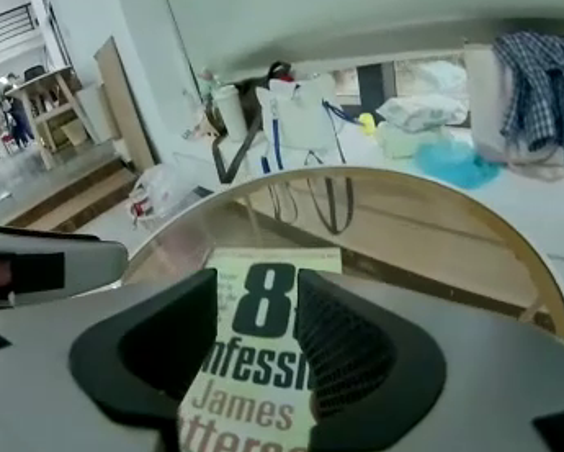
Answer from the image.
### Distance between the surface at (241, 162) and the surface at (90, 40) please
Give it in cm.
Roughly 171.7 centimetres in a straight line.

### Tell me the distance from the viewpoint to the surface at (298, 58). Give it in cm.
Maybe 65.2 centimetres.

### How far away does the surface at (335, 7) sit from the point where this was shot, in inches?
About 17.3 inches.

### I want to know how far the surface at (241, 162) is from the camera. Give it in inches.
It's 30.8 inches away.

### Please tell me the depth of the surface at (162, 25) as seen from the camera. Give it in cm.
Around 82.3 centimetres.

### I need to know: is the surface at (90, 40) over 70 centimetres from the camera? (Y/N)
Y

